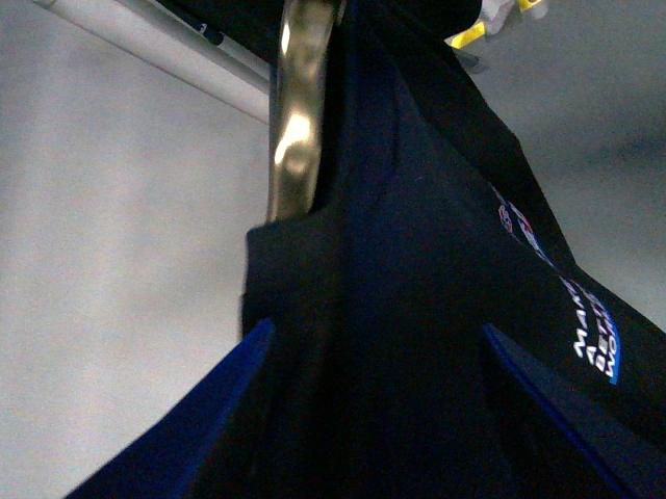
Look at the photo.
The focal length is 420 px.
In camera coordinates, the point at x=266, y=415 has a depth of 9.1 cm.
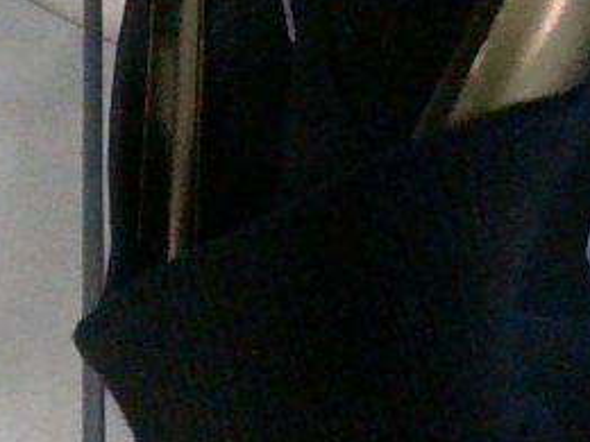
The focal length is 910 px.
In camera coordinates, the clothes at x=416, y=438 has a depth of 5.9 cm.
